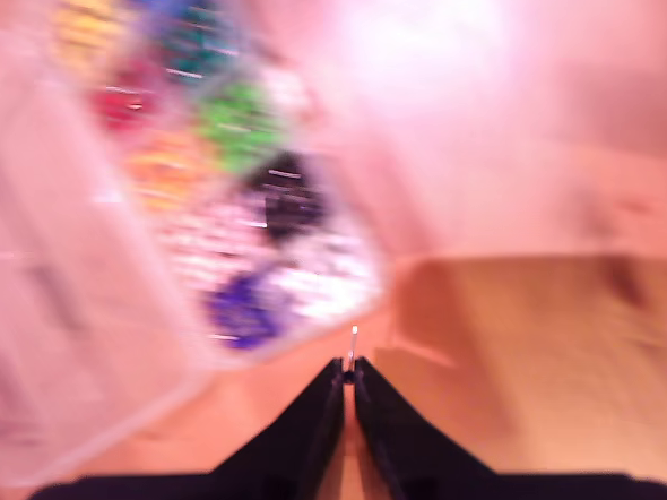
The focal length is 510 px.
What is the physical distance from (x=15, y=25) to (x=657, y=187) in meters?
0.21

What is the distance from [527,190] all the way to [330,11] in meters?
0.07

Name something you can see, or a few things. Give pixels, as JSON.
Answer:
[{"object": "pin", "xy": [352, 351]}]

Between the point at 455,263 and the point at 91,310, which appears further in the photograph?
the point at 91,310

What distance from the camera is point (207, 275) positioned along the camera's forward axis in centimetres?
16.6

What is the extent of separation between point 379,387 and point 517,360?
0.195 feet

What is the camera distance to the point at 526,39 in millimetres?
135

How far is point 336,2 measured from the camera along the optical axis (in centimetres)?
14.6

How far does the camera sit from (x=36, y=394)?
0.21 m

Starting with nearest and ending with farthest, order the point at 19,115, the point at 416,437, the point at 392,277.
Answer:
the point at 416,437 → the point at 392,277 → the point at 19,115

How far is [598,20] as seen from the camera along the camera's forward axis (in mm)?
130

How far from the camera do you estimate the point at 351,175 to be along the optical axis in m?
0.15

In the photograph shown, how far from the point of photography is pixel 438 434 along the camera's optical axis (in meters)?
0.09

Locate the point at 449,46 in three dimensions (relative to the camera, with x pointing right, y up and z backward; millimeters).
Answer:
(31, 55, -140)

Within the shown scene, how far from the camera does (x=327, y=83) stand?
0.15 m

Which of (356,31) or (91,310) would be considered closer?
(356,31)

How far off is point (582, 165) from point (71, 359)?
0.19 meters

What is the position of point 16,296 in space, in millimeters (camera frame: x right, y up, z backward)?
(-124, -18, -200)
